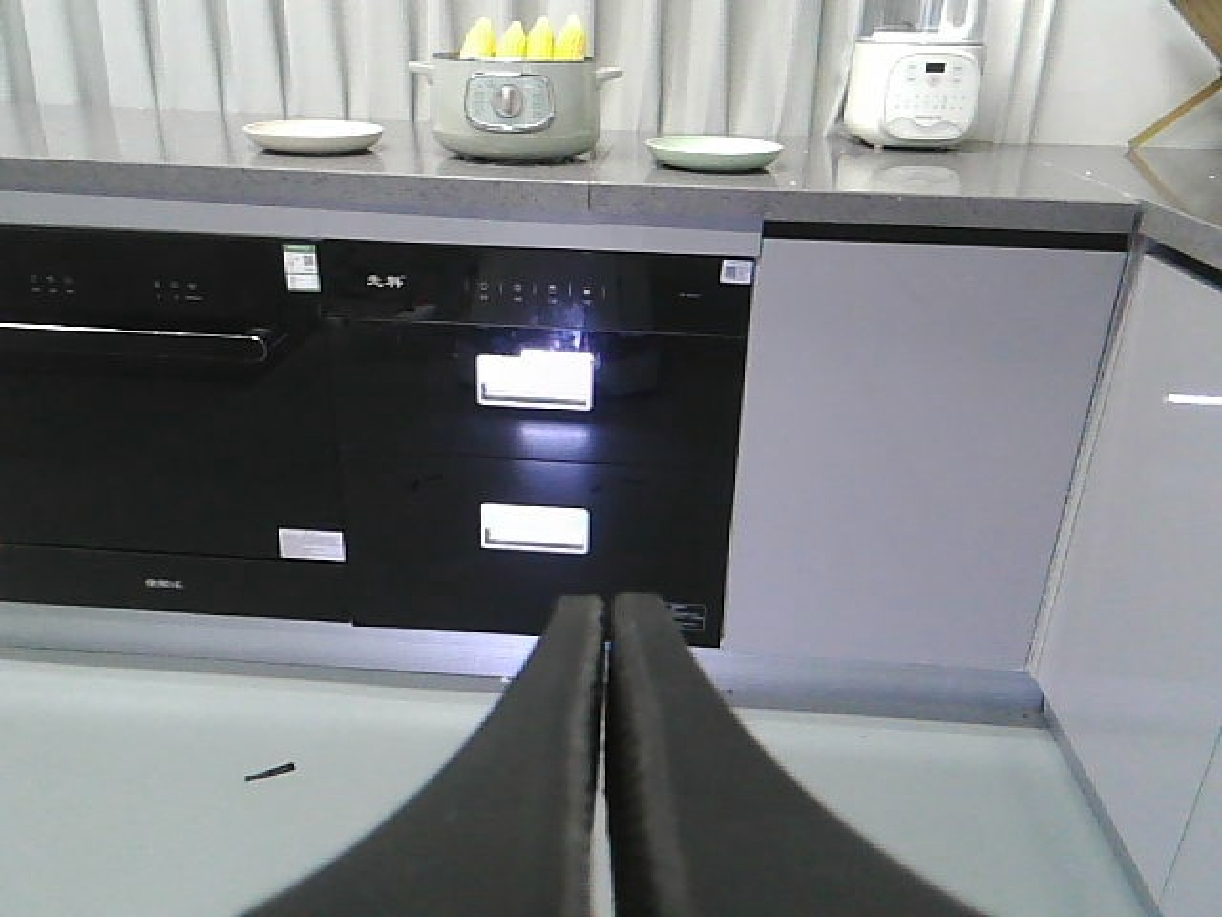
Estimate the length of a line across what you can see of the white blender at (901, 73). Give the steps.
True size ≈ 20.9 cm
Edge pixels: (850, 73), (980, 73)
Size in pixels = 980 - 850 = 130 px
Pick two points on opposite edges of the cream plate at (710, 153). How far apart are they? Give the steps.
True size ≈ 17.2 cm
Edge pixels: (653, 153), (778, 153)
Size in pixels = 778 - 653 = 125 px
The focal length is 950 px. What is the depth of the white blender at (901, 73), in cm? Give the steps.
Distance = focal length · true size / size in pixels = 950 · 20.9 / 130 = 152.7 cm
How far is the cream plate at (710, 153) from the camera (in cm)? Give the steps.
Distance = focal length · true size / size in pixels = 950 · 17.2 / 125 = 130.7 cm
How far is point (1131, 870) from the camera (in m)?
1.144
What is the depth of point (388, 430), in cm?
142.2
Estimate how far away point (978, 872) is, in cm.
123.0
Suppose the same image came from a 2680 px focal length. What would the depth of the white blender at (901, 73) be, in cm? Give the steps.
Distance = focal length · true size / size in pixels = 2680 · 20.9 / 130 = 430.9 cm
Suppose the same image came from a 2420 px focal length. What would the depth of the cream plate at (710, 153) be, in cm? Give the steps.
Distance = focal length · true size / size in pixels = 2420 · 17.2 / 125 = 333.0 cm
